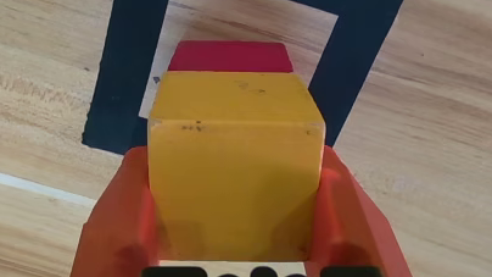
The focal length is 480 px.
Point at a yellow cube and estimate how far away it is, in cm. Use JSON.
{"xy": [235, 140], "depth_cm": 11.0}
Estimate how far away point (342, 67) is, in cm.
18.7
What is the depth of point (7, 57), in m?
0.192
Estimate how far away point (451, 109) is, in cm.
19.2
